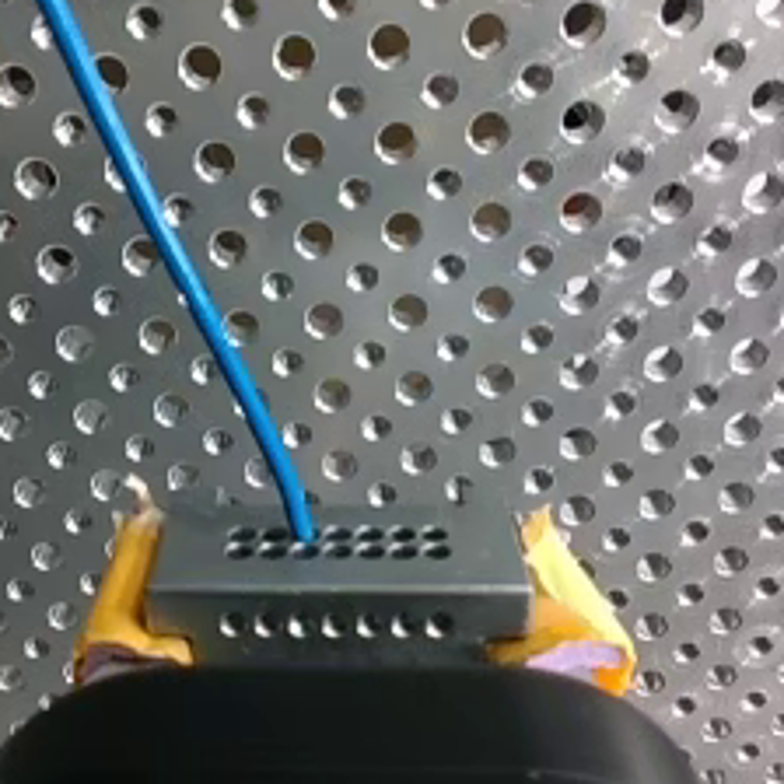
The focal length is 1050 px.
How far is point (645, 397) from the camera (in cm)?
26.0
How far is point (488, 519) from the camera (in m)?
0.124
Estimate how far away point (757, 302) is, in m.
0.248
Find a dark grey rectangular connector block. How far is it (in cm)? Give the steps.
Location: (407, 589)
Opposite edges: (152, 583), (530, 589)
Span in pixels = √((530 − 152)² + (589 − 583)²) = 378 px
Actual span ≈ 4.0 cm
Depth = focal length × actual span / span in pixels = 1050 × 4.0 / 378 = 11.1 cm
